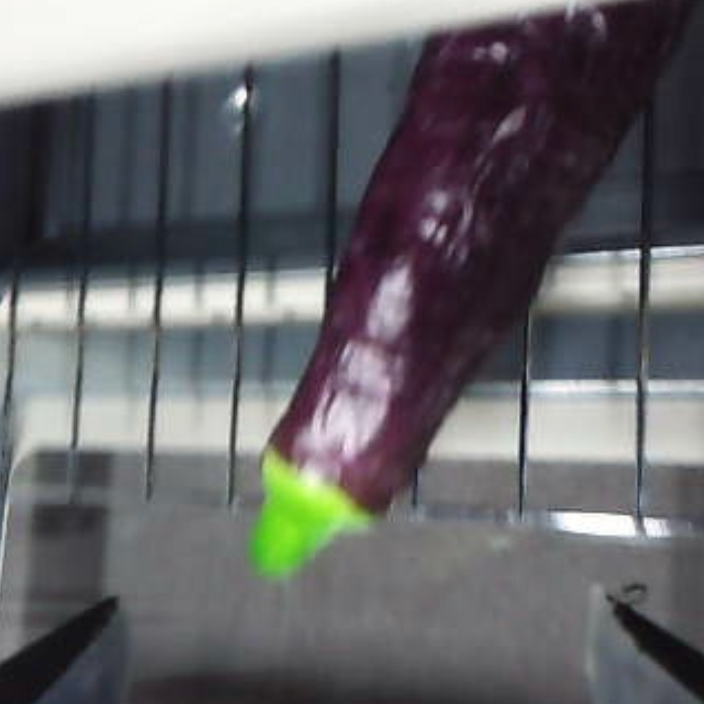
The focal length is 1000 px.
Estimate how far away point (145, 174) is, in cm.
30.2
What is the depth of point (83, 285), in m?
0.289
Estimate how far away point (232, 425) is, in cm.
27.0
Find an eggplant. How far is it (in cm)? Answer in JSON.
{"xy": [474, 234], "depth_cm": 16.9}
